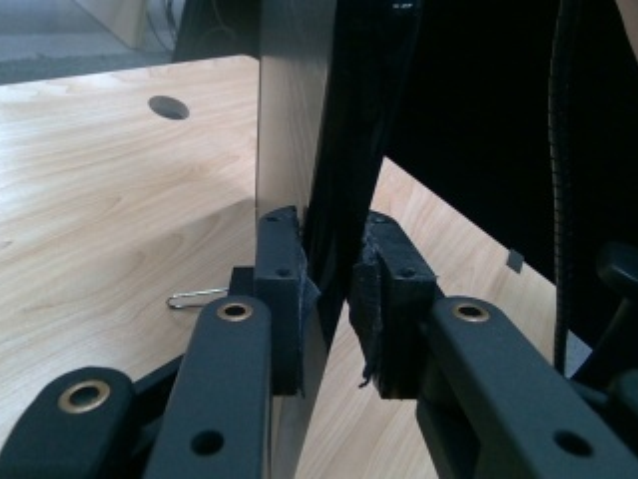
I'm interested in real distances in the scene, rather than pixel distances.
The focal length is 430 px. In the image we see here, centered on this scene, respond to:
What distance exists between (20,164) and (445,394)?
403 millimetres

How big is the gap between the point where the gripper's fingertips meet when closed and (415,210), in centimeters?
49.5

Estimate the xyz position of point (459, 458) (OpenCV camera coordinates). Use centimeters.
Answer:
(2.1, 3.4, 6.8)

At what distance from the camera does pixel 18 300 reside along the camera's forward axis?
0.275m

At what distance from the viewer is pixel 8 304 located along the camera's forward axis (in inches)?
10.66

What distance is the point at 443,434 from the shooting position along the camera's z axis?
7.3cm

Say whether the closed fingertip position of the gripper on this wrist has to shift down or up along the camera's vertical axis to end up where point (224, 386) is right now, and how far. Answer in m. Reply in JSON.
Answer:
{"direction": "down", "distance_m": 0.018}

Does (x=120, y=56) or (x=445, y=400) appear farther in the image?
(x=120, y=56)

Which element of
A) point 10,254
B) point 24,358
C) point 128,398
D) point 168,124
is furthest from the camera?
point 168,124

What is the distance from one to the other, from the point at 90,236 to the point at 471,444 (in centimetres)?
34.0

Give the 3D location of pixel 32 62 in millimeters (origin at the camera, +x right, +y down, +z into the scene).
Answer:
(-1056, -653, 1501)

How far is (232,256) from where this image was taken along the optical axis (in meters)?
0.389

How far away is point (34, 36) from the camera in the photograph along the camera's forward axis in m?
1.607

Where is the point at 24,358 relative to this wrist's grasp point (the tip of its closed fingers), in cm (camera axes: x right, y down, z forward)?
(-18.4, 7.2, 14.2)

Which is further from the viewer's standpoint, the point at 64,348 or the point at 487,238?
the point at 487,238

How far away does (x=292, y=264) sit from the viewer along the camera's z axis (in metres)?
0.084

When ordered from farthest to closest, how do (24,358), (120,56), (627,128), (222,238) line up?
(120,56) → (627,128) → (222,238) → (24,358)

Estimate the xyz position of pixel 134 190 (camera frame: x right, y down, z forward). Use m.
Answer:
(-0.173, -0.046, 0.391)

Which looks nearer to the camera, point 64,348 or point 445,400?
point 445,400

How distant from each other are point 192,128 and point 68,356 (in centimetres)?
31.1

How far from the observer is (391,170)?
0.638 m

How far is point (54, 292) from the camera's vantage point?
0.291 m

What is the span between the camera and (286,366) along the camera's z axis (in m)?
0.081

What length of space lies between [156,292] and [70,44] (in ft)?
5.991

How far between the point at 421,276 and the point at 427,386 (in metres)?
0.020

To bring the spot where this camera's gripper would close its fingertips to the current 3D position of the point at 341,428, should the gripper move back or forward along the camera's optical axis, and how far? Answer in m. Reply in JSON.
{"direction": "forward", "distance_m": 0.209}

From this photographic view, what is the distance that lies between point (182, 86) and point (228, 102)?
0.063m
